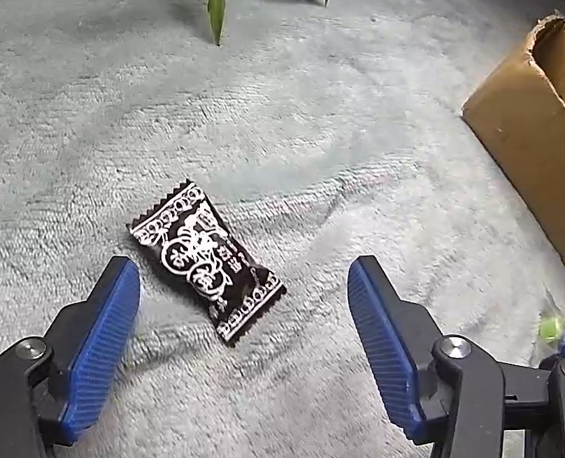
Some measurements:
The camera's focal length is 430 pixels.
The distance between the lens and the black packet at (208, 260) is 13.3 centimeters.
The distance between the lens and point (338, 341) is 15.1 centimeters.
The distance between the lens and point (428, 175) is 20.4 centimeters.
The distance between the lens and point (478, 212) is 21.1 centimeters.
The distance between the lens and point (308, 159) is 17.6 centimeters.
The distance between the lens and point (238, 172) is 15.9 centimeters.
